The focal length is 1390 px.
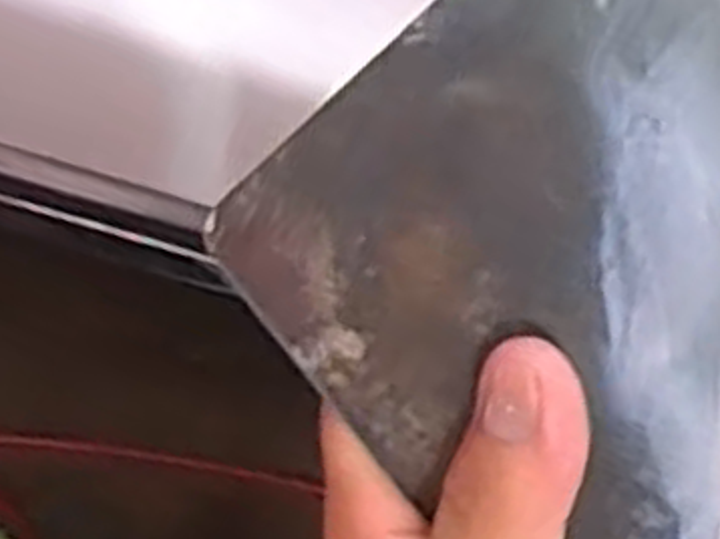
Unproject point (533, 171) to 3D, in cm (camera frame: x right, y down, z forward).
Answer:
(3.0, -1.7, 23.6)

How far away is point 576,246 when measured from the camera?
0.786ft

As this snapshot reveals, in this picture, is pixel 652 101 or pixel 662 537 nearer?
pixel 652 101

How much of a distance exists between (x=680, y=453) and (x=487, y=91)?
7.5 centimetres

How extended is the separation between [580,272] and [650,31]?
0.141 ft

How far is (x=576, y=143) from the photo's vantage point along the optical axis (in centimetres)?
23.3

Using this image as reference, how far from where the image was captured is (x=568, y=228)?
0.239 metres

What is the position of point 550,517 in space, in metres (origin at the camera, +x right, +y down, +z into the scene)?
(0.033, 0.043, 0.237)

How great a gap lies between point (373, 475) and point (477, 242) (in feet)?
0.158

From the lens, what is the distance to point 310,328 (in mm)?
249

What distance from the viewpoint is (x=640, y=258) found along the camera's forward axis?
239mm

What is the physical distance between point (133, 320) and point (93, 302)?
44mm

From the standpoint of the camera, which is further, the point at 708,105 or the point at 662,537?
the point at 662,537

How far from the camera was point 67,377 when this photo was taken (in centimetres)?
131.1

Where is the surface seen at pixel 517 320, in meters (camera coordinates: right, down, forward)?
(0.028, 0.009, 0.245)

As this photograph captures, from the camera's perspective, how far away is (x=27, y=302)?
1.275 metres

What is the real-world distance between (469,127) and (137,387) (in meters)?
1.142

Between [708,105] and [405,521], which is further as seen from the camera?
[405,521]

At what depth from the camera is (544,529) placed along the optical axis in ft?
0.775

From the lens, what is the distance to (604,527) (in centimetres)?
25.6

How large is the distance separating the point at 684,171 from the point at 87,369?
1133 millimetres
